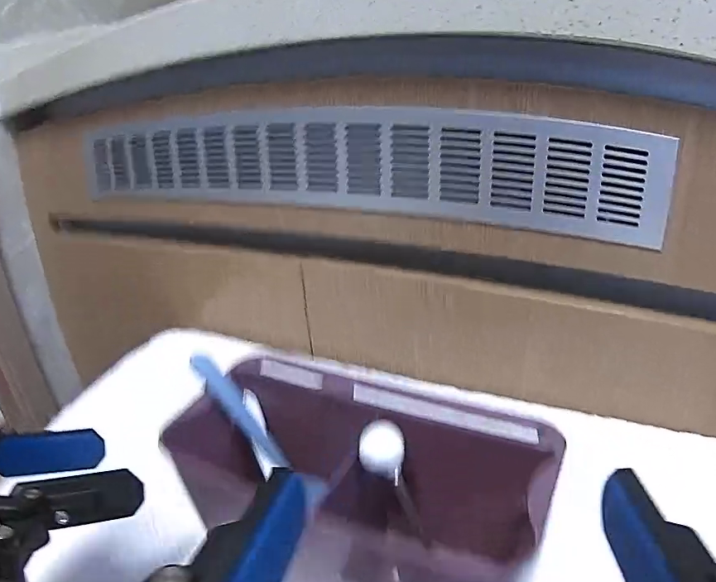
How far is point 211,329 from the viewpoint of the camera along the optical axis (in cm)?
54.1

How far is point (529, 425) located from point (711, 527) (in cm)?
17.4

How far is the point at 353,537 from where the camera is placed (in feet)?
0.600

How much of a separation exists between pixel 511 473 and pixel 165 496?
249 mm

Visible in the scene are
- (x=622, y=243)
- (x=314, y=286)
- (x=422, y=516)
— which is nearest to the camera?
(x=422, y=516)

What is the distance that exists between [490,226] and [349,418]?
175mm

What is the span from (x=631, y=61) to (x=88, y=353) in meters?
0.782

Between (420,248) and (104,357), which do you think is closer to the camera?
(420,248)

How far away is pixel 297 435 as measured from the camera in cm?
28.6

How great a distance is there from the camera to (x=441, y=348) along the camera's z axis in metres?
0.416

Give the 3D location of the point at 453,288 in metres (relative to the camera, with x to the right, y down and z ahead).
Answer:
(0.073, -0.002, 0.390)

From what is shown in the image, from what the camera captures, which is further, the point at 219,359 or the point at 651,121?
the point at 219,359

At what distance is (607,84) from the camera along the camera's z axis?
0.274 metres

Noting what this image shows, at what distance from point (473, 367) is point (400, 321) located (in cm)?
7.2

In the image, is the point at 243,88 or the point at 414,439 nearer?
the point at 414,439

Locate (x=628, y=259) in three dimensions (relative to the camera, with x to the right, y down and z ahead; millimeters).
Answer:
(183, -25, 313)

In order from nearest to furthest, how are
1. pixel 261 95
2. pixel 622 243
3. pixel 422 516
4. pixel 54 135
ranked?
pixel 422 516 < pixel 622 243 < pixel 261 95 < pixel 54 135

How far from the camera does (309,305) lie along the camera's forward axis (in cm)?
46.4

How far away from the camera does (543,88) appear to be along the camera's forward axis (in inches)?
11.64

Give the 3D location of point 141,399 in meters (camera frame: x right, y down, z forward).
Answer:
(-0.202, 0.093, 0.434)

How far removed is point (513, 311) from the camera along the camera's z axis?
1.222ft

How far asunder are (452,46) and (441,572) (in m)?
0.307

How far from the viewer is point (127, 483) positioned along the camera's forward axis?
6.71 inches
